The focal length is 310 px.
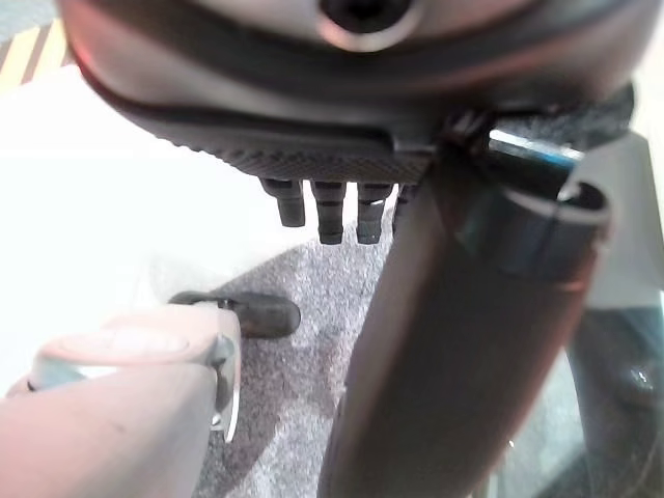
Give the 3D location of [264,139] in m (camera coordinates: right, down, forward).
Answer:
(-0.017, -0.025, 0.064)

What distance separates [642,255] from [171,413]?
0.394m

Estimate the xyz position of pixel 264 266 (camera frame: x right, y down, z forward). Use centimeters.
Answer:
(-14.9, 0.5, 55.7)

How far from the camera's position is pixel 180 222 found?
528 millimetres

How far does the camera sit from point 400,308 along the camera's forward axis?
0.248ft

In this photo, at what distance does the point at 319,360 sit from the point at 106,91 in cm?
53.4

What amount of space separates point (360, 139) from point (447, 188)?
0.020 meters

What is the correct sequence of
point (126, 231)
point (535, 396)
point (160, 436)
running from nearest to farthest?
1. point (535, 396)
2. point (160, 436)
3. point (126, 231)

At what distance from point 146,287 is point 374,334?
53.4 centimetres

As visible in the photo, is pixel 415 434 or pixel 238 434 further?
pixel 238 434

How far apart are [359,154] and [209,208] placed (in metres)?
0.538

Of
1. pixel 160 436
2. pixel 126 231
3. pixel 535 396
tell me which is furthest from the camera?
pixel 126 231

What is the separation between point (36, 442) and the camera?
0.123 m

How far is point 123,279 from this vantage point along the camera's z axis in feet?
1.642

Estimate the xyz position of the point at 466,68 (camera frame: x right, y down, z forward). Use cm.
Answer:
(1.8, -3.0, 4.8)

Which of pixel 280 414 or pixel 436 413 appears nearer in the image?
pixel 436 413

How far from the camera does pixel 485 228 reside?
0.192 ft

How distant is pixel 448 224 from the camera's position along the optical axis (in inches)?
2.44

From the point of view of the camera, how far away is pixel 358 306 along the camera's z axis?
0.577 metres

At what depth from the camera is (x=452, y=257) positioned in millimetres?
63

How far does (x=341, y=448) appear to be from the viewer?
105 mm

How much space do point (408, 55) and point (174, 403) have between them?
217 millimetres
